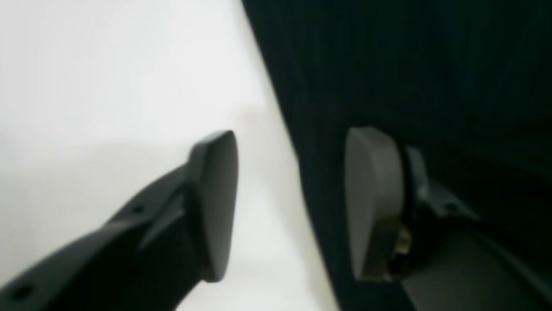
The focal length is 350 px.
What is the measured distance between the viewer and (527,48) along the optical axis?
0.457ft

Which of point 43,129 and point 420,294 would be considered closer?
point 420,294

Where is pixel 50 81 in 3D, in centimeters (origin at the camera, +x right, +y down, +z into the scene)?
(-15.3, -4.9, 25.2)

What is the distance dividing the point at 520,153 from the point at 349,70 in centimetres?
8.4

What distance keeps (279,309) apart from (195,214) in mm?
132

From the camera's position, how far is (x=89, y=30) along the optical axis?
0.234 meters

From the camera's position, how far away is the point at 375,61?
0.544 ft

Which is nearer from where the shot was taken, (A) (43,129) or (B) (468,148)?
(B) (468,148)

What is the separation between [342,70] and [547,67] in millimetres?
86

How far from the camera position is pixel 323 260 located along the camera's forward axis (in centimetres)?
18.3

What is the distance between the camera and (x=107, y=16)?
227mm

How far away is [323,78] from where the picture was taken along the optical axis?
0.176m

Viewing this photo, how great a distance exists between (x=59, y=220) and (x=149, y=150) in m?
0.100

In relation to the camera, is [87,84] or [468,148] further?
[87,84]

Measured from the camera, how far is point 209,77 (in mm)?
202

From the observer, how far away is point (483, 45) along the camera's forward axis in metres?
0.146

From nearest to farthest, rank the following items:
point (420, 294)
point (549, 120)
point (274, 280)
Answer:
point (420, 294) < point (549, 120) < point (274, 280)

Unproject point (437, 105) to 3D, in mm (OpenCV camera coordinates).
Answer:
(73, -23, 156)

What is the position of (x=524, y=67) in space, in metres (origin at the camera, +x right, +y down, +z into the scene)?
(0.103, -0.037, 0.140)

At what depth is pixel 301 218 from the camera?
0.186 m

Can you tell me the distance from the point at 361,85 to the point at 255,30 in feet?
0.208

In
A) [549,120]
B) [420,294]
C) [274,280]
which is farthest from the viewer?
[274,280]

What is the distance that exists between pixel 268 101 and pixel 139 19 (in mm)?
97
